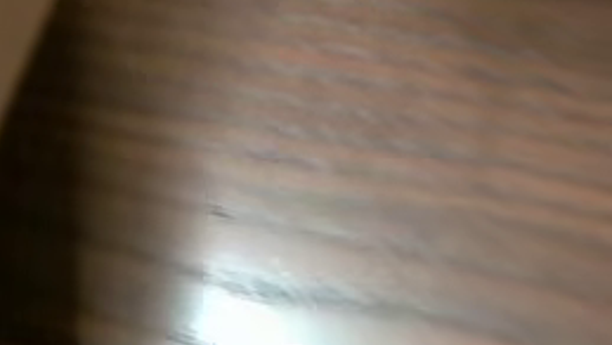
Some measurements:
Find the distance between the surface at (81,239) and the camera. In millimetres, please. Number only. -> 187
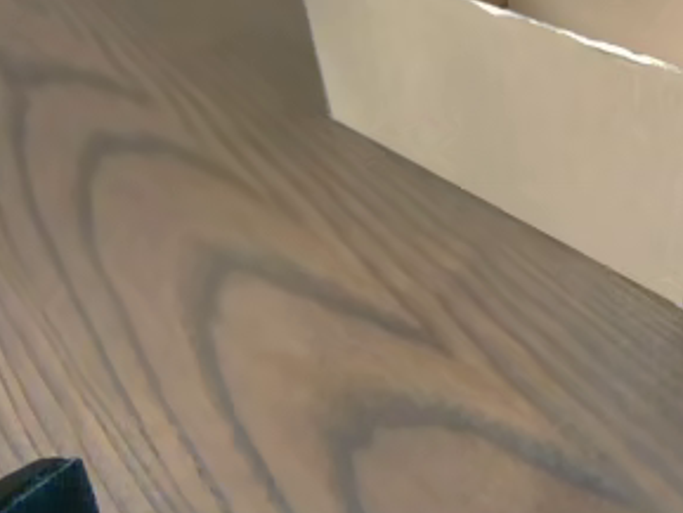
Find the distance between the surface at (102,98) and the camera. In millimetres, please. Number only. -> 421
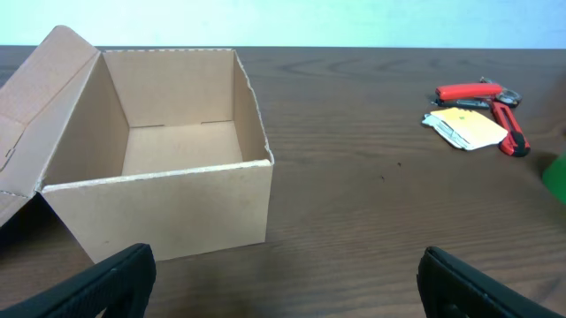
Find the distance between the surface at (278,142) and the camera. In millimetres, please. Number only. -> 365
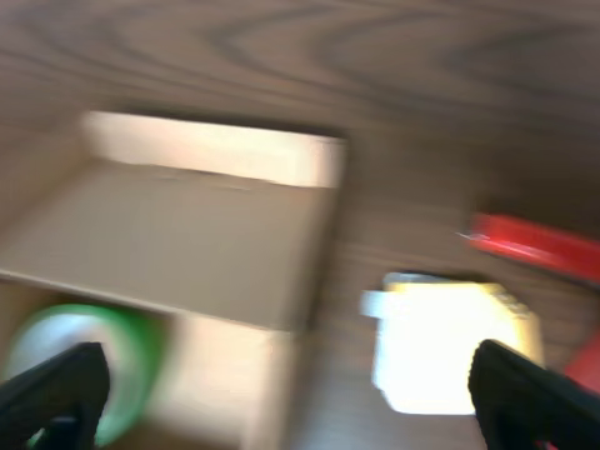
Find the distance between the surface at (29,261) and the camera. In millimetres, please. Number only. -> 229
